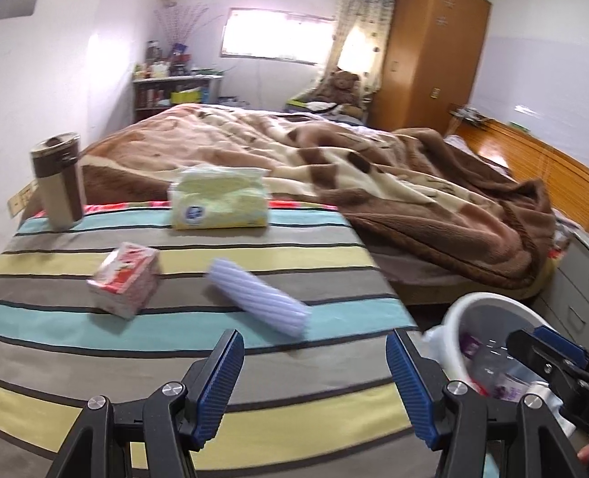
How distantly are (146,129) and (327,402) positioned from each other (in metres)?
0.992

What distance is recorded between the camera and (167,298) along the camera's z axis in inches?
10.01

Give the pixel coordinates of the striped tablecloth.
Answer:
[71,396]

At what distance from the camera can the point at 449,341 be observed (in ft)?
0.795

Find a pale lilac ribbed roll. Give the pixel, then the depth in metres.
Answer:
(259,296), 0.243 metres

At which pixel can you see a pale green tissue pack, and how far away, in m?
[220, 199], 0.363 m

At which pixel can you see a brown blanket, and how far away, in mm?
(388, 179), 728 mm

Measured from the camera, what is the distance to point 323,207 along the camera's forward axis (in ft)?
1.539

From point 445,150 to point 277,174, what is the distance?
0.725 m

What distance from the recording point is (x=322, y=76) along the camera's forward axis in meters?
2.168

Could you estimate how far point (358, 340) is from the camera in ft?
0.797

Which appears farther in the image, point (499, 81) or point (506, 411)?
point (499, 81)

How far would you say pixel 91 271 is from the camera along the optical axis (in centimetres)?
26.3

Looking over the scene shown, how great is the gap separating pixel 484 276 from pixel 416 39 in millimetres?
1918

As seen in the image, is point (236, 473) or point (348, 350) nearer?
point (236, 473)

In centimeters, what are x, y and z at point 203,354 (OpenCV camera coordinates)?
(-7.8, 9.4, 21.0)

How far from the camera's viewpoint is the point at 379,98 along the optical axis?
220.2cm

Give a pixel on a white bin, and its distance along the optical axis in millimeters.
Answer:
(453, 312), 280 millimeters

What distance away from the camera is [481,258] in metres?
0.578

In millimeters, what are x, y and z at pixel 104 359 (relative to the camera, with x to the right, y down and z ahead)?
(-166, 98, 181)

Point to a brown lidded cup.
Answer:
(58, 181)

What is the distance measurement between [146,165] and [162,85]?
75.51 inches

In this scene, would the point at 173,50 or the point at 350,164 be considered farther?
the point at 173,50
